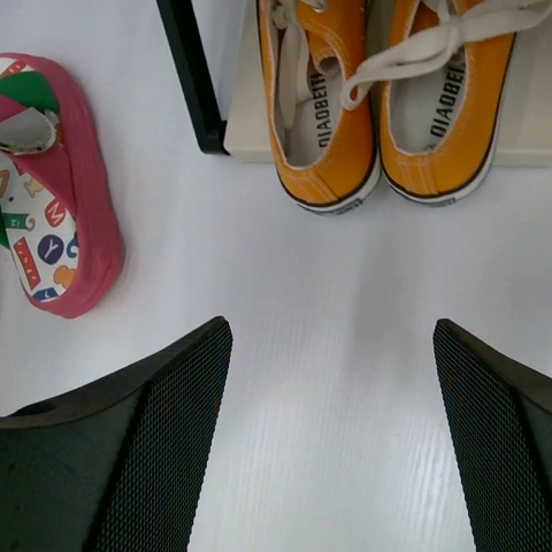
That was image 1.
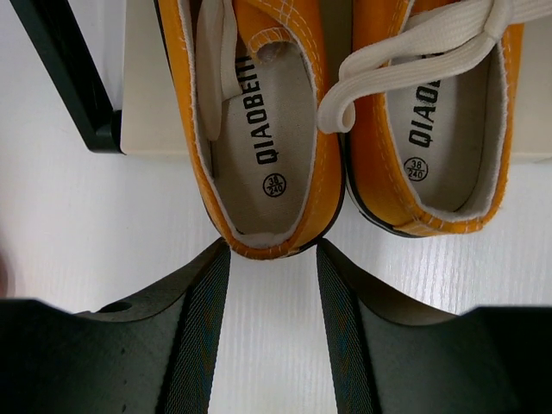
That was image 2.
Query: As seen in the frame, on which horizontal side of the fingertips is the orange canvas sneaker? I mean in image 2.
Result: right
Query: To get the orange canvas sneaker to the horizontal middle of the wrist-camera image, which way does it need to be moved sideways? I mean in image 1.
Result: left
